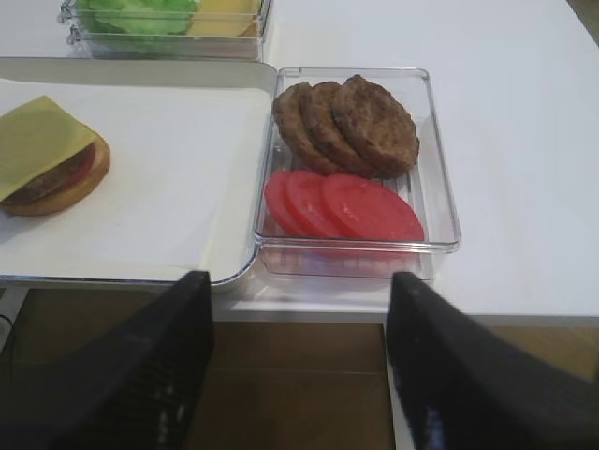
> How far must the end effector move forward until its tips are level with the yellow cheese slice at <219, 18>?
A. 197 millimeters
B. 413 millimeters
B.
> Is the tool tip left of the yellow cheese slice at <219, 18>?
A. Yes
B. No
B.
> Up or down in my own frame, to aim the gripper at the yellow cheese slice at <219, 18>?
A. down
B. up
B.
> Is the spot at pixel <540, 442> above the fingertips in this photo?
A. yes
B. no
B.
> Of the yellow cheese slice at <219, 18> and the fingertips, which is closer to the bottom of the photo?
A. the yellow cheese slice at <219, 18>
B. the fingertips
B.
